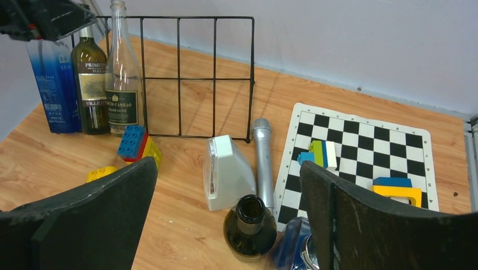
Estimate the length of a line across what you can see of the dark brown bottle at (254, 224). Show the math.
Real size ≈ 7.0 cm
Opposite edges: (228, 244), (271, 213)
Apparent size = √((271 − 228)² + (244 − 213)²) = 53 px
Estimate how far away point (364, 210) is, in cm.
7.2
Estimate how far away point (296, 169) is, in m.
0.561
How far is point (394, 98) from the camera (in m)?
0.665
